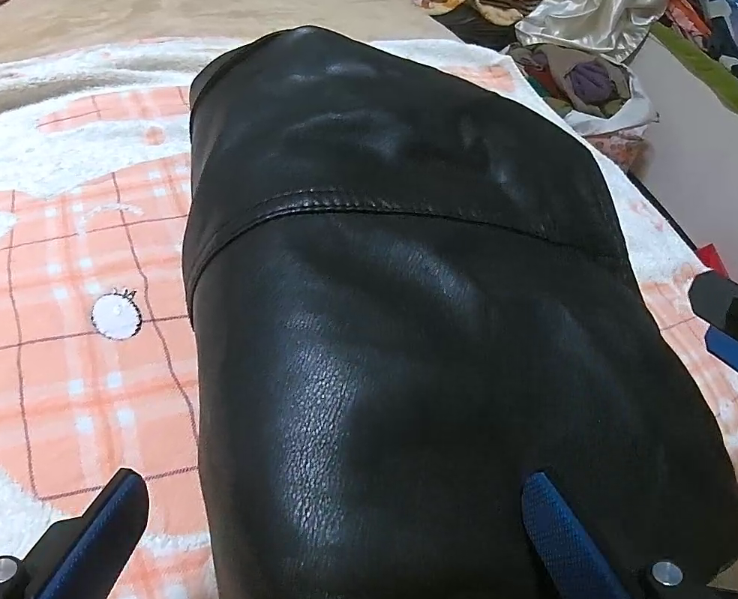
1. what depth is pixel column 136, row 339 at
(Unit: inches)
It's about 7.9 in away.
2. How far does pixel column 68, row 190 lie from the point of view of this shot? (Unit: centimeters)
Its depth is about 25.6 cm.
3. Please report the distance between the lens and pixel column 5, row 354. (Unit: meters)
0.171 m.
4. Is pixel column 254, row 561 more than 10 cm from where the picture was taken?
no
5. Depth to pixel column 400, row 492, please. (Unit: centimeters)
It's roughly 8.6 cm from the lens.
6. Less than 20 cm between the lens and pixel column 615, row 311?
yes
